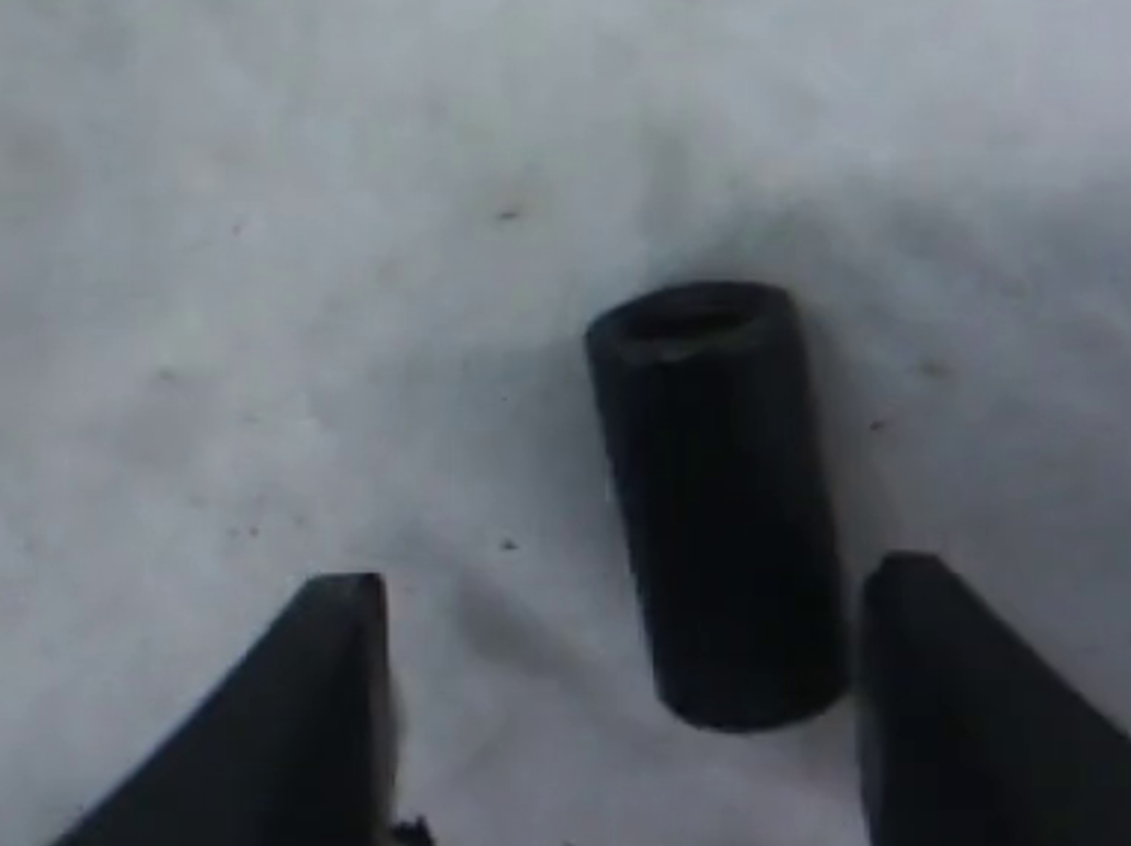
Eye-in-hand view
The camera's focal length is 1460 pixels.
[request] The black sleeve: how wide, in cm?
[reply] 1.8 cm
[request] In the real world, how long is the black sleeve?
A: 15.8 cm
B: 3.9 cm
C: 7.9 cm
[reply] B
